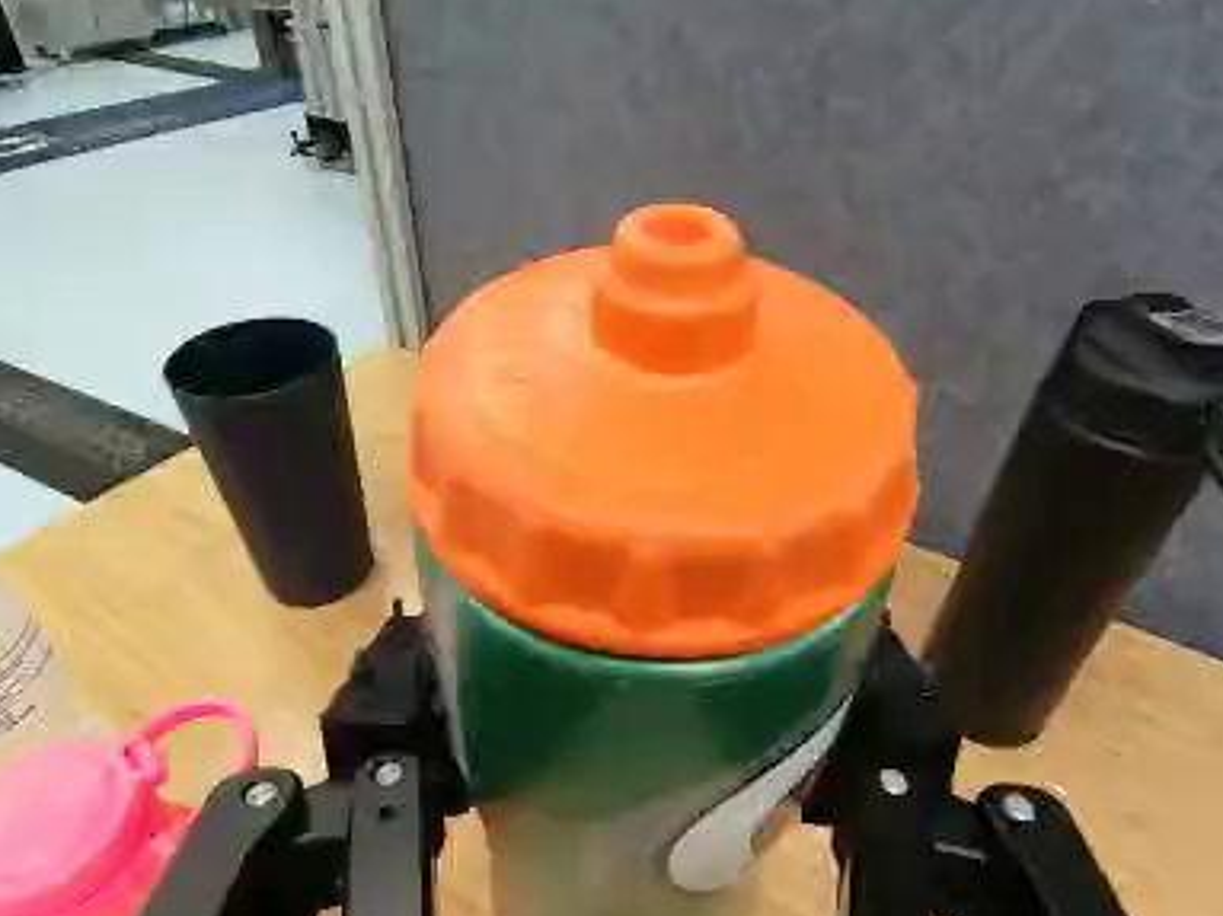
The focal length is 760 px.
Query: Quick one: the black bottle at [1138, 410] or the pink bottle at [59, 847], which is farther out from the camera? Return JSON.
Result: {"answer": "black bottle"}
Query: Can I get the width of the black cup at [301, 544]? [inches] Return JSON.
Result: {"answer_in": 3.0}
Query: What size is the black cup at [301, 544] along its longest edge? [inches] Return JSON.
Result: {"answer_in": 7.1}
